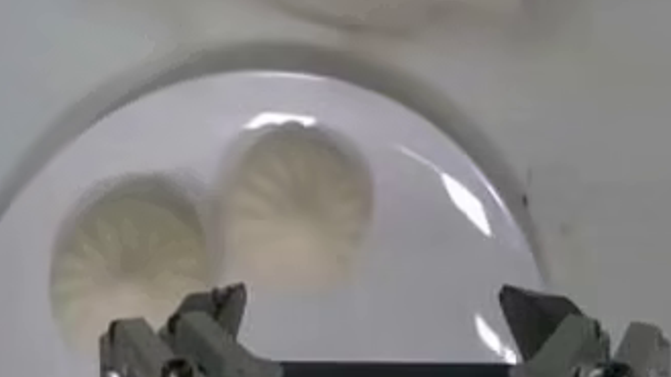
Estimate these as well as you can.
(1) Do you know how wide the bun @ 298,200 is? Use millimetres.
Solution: 87 mm
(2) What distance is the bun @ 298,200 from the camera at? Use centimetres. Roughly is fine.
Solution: 38 cm
